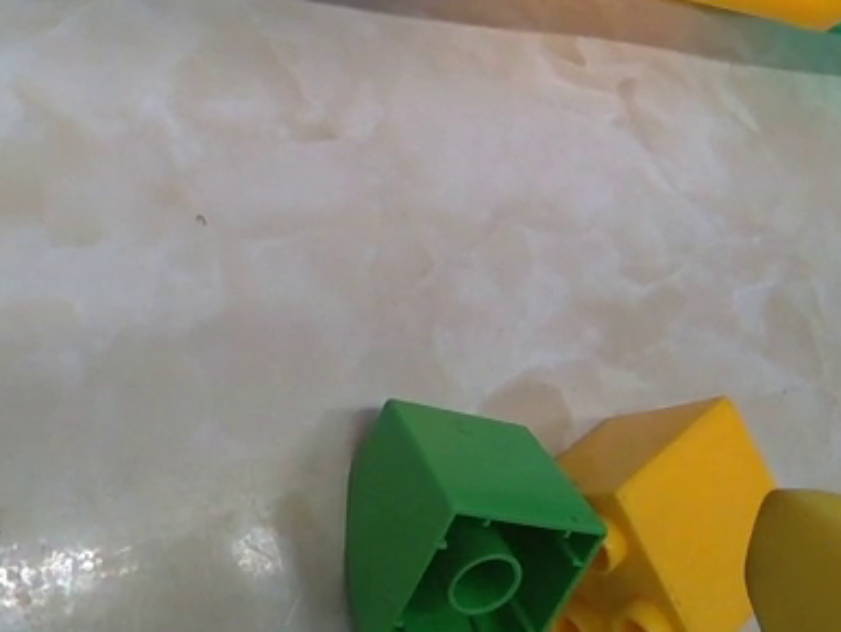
Query: Assuming x increases rightward, does the yellow brick seen at column 674, row 480 have a larger x-coordinate than the image's centre pixel?
Result: yes
Query: Does dragging the yellow brick seen at column 674, row 480 rightward take it away from the middle of the image?
Result: yes
